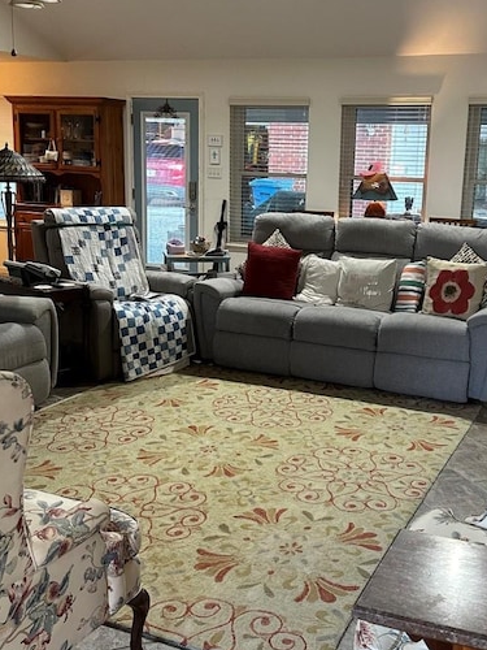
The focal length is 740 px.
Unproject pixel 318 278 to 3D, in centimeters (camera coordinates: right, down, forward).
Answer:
(52, -32, 509)

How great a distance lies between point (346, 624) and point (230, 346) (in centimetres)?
278

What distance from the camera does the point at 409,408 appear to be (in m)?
4.32

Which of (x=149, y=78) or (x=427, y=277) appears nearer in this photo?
(x=427, y=277)

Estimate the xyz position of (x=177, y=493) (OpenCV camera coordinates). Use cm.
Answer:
(-28, 71, 322)

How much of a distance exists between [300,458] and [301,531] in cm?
71

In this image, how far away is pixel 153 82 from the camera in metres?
7.65

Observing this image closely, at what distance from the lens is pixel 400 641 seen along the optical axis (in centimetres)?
158

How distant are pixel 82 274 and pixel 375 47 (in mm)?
3503

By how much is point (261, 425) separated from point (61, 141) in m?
5.00

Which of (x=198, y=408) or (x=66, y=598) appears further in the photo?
(x=198, y=408)

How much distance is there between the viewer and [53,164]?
310 inches

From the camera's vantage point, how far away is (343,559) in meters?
2.70

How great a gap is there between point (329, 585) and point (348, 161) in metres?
5.06

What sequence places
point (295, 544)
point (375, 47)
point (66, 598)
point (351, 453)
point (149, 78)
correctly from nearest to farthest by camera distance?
point (66, 598), point (295, 544), point (351, 453), point (375, 47), point (149, 78)

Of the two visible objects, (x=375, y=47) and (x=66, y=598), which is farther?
(x=375, y=47)

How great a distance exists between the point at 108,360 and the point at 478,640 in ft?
12.4

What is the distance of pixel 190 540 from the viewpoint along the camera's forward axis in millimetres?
2845

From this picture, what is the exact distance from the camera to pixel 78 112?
7.75m

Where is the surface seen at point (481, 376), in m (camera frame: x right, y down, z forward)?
(1.42, 0.31, 4.34)

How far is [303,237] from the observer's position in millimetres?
5333

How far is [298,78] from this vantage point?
6990 millimetres

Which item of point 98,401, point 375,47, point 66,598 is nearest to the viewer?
point 66,598
